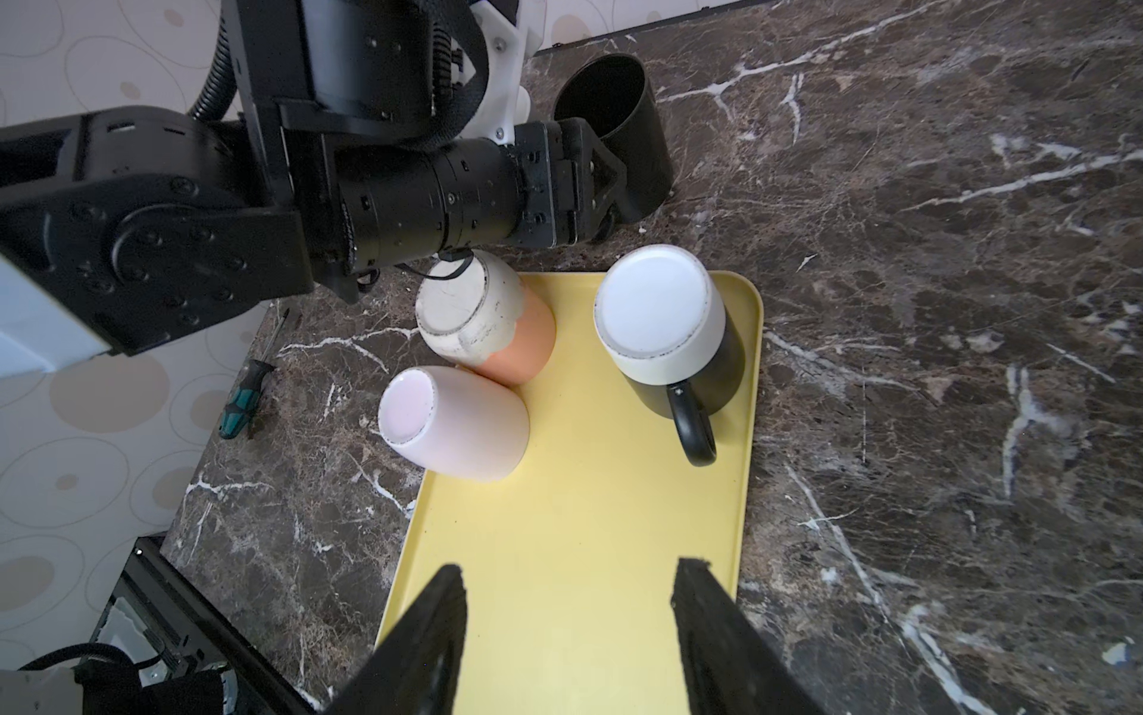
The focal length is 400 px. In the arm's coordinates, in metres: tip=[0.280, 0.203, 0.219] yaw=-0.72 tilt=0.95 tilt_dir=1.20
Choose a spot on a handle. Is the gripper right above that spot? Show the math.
Handle: pixel (692, 423)
Where the gripper would land: (699, 549)
Error right in the image ≈ 0.014 m
Error up in the image ≈ 0.066 m
Image right, in the arm's axes = (cos(yaw), sin(yaw)) = (cos(-0.72), sin(-0.72)) = (0.752, -0.659)
Image up, in the arm's axes = (-sin(yaw), cos(yaw)) = (0.659, 0.752)
Move = error right × image right + error up × image up = 0.014 × (0.752, -0.659) + 0.066 × (0.659, 0.752) = (0.054, 0.040) m
Target = tip + move = (0.280, 0.203) + (0.054, 0.040) = (0.334, 0.243) m
Distance to move = √(0.054² + 0.040²) = 0.067 m
Lined up (within 0.02 m)? 0.067 ≥ 0.02, so no
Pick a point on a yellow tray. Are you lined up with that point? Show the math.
Yellow tray: pixel (565, 540)
Where the gripper would land: (699, 549)
Error right in the image ≈ -0.099 m
Error up in the image ≈ 0.006 m
Image right, in the arm's axes = (cos(yaw), sin(yaw)) = (cos(-0.72), sin(-0.72)) = (0.752, -0.659)
Image up, in the arm's axes = (-sin(yaw), cos(yaw)) = (0.659, 0.752)
Move = error right × image right + error up × image up = -0.099 × (0.752, -0.659) + 0.006 × (0.659, 0.752) = (-0.070, 0.070) m
Target = tip + move = (0.280, 0.203) + (-0.070, 0.070) = (0.210, 0.273) m
Distance to move = √((-0.070)² + 0.070²) = 0.099 m
Lined up (within 0.02 m)? 0.099 ≥ 0.02, so no
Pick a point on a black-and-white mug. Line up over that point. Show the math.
Black-and-white mug: pixel (664, 326)
Where the gripper would land: (699, 549)
Error right in the image ≈ 0.011 m, after correcting for the viewing angle (in raw pixels, the point is left of the landing spot)
Error up in the image ≈ 0.107 m
Image right, in the arm's axes = (cos(yaw), sin(yaw)) = (cos(-0.72), sin(-0.72)) = (0.752, -0.659)
Image up, in the arm's axes = (-sin(yaw), cos(yaw)) = (0.659, 0.752)
Move = error right × image right + error up × image up = 0.011 × (0.752, -0.659) + 0.107 × (0.659, 0.752) = (0.079, 0.073) m
Target = tip + move = (0.280, 0.203) + (0.079, 0.073) = (0.359, 0.276) m
Distance to move = √(0.079² + 0.073²) = 0.108 m
Lined up already (within 0.02 m)? 0.108 ≥ 0.02, so no
